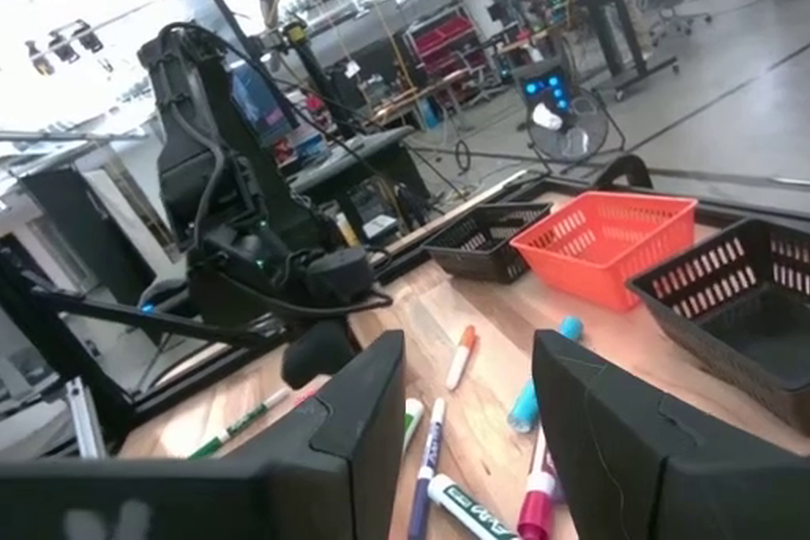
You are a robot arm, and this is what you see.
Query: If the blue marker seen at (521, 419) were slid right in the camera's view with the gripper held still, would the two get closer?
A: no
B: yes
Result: A
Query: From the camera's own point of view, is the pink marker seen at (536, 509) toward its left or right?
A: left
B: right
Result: B
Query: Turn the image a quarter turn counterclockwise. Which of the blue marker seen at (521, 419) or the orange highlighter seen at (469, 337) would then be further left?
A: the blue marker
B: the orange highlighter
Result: B
